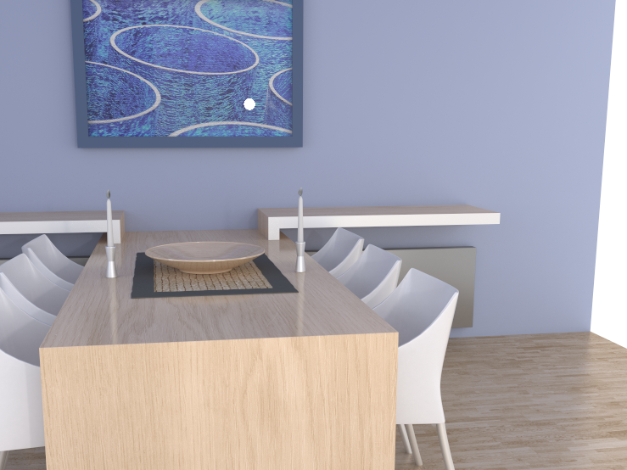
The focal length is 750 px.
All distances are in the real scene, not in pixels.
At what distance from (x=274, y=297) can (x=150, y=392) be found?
26.7 inches

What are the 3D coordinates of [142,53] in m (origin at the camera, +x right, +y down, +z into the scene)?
(-0.93, -0.99, 4.10)

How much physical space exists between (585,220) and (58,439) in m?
3.76

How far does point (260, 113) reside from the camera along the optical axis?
4.27 m

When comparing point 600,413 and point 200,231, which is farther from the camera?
point 200,231

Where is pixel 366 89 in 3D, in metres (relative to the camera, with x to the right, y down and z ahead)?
(0.30, -0.85, 4.44)

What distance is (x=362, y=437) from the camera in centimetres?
220

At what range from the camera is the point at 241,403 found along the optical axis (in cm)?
212

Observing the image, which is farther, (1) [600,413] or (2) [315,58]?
(2) [315,58]

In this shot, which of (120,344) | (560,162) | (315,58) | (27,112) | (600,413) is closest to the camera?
(120,344)

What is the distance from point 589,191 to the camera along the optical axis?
4812 mm

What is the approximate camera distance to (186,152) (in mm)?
4285

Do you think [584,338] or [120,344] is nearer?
[120,344]

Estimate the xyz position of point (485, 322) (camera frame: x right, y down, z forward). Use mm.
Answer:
(1092, 559, 4799)

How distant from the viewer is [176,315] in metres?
2.35

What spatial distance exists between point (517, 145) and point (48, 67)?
2.77 m

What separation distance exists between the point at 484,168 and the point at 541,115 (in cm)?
48

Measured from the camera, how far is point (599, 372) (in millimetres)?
4100

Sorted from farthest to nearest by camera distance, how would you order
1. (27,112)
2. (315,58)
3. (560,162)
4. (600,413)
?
(560,162) > (315,58) > (27,112) > (600,413)

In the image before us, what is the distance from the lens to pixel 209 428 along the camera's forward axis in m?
2.11

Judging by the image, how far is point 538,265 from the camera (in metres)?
4.81

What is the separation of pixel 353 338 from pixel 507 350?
2.59 metres

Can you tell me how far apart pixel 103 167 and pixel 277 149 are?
0.99m
